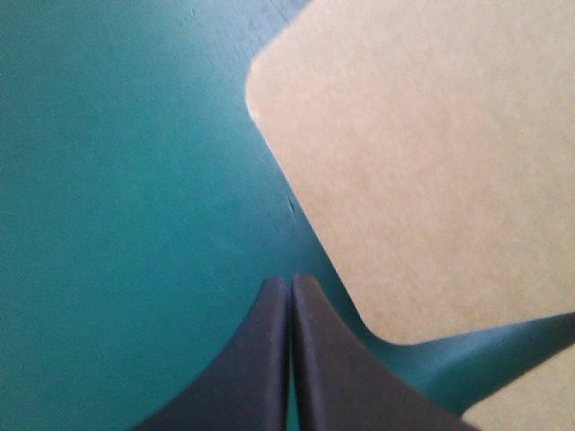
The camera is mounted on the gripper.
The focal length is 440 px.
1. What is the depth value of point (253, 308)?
9.8 centimeters.
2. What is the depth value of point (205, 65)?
23.7 centimeters.
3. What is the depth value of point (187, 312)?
22.4 centimeters.
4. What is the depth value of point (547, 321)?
20.1 centimeters.
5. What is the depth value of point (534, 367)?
20.1 centimeters.
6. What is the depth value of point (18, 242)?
24.1 centimeters.
